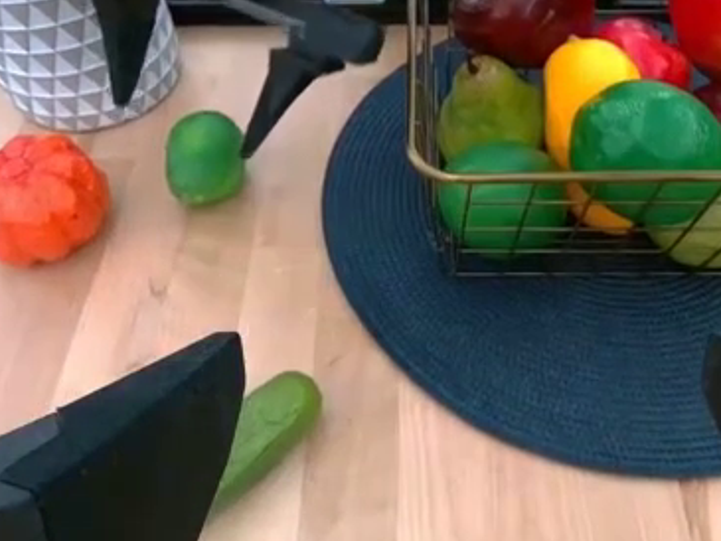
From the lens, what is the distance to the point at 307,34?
31.4cm

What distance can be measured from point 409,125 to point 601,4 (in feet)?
1.046

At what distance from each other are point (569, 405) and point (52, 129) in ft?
1.336

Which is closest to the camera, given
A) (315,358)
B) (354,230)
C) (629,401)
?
(629,401)

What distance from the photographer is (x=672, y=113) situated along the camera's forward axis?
0.280m

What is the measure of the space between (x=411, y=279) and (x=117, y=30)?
212 millimetres

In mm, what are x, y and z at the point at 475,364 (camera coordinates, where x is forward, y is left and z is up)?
(349, -64, -51)

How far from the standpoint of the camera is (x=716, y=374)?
100mm

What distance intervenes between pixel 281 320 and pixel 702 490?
240 millimetres

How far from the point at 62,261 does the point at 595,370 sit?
12.88 inches

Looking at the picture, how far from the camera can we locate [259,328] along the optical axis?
1.233ft

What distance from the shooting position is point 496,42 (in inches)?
14.19

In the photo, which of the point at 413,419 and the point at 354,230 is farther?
the point at 354,230

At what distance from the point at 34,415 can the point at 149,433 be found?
1.044ft

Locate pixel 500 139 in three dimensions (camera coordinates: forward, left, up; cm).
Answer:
(36.7, -8.2, 7.7)

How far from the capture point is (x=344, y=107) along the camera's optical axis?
0.478 m

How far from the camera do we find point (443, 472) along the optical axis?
1.049 ft

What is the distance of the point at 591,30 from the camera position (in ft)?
1.216

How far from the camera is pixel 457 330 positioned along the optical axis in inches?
14.21

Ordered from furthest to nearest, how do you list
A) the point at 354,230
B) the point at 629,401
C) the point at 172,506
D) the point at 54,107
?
the point at 54,107 → the point at 354,230 → the point at 629,401 → the point at 172,506

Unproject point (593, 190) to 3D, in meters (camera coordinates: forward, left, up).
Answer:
(0.280, -0.106, 0.036)

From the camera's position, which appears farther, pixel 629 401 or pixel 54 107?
pixel 54 107

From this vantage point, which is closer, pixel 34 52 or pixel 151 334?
pixel 151 334
